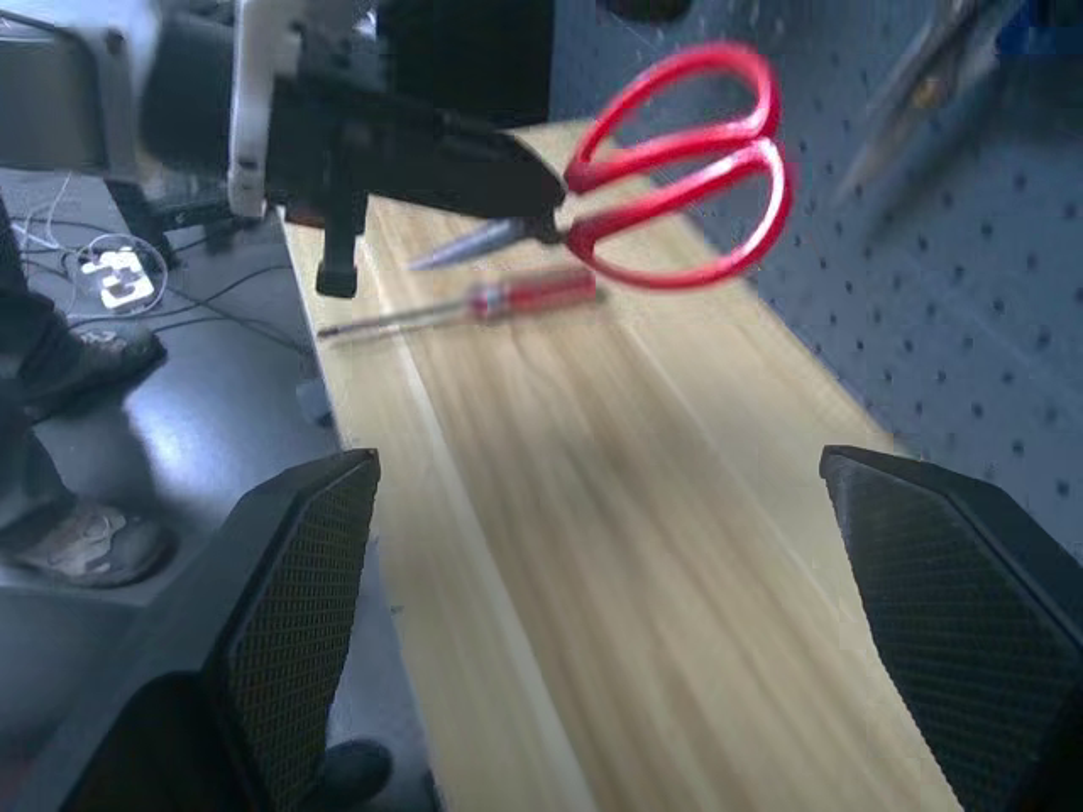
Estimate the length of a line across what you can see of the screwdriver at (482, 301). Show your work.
Actual span: about 18.8 cm
Endpoints: (319, 329), (595, 283)
Span in the image = sqrt((595 - 319)^2 + (329 - 283)^2) = 280 px
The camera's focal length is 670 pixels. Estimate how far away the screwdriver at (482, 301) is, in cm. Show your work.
Depth = focal length * actual span / span in the image = 670 * 18.8 / 280 = 45.0 cm
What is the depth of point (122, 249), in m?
1.355
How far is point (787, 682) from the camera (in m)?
0.303
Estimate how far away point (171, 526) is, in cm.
102.4
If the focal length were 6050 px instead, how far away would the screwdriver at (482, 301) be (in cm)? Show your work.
Depth = focal length * actual span / span in the image = 6050 * 18.8 / 280 = 406.2 cm
